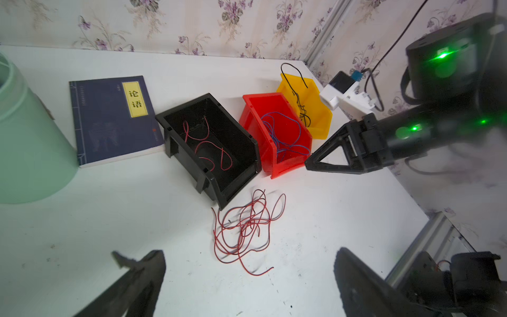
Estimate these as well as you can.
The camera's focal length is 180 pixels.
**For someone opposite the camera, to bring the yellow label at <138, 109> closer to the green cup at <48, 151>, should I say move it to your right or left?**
right

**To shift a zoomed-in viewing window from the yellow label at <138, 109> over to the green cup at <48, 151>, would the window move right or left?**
left

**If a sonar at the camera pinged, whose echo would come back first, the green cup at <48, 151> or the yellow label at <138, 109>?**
the green cup

